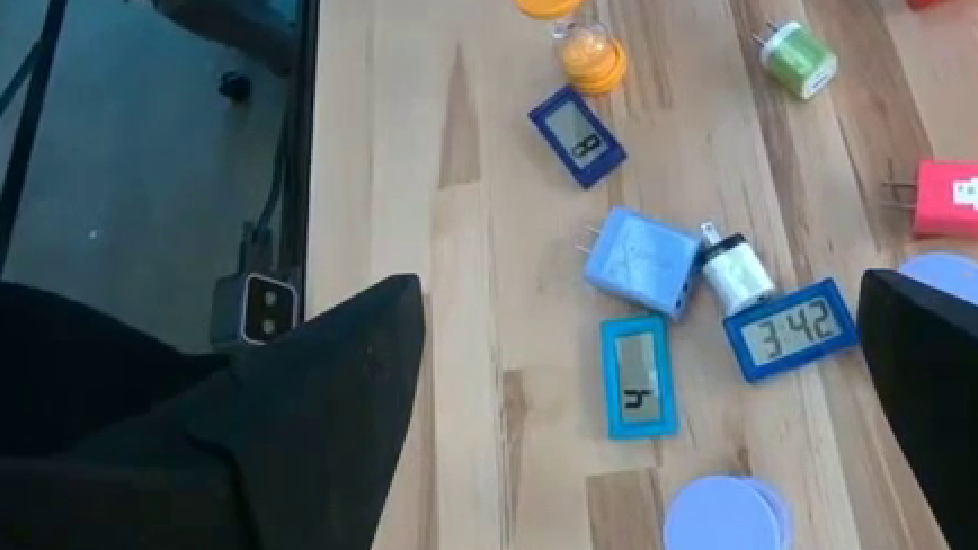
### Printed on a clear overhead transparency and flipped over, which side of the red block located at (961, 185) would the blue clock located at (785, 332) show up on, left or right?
right

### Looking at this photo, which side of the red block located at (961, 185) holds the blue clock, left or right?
left

